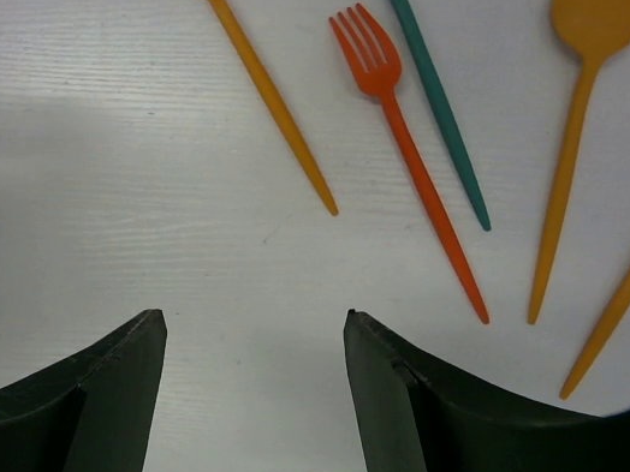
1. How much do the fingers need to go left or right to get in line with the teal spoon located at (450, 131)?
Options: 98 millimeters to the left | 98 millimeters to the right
98 millimeters to the right
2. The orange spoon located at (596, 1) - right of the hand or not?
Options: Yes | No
Yes
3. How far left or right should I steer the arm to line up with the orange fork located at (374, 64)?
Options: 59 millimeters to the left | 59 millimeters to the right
59 millimeters to the right
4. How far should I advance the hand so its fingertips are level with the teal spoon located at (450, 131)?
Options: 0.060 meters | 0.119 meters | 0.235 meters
0.119 meters
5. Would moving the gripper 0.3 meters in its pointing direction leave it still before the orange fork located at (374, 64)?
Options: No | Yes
No
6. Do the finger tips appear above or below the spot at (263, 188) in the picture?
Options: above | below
below
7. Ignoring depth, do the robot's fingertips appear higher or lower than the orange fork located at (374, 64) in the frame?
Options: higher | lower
lower
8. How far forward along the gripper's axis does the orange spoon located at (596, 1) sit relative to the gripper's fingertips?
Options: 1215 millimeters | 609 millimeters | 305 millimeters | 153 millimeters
153 millimeters
